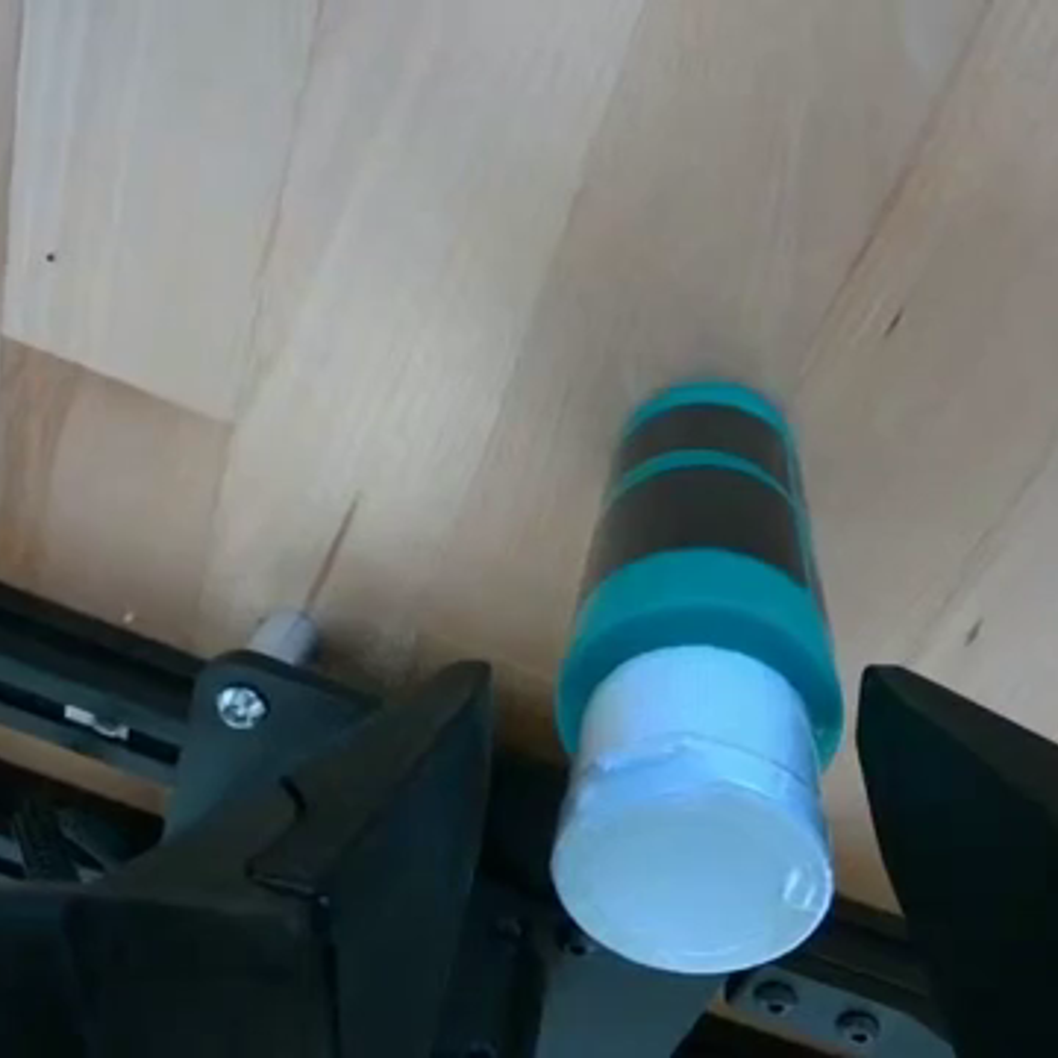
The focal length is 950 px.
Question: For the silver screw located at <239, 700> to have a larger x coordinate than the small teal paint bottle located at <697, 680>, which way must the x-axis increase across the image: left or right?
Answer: Left

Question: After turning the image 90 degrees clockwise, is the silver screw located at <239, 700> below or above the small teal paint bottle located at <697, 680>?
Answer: Above

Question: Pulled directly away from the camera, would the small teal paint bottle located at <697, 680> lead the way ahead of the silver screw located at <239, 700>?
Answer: No

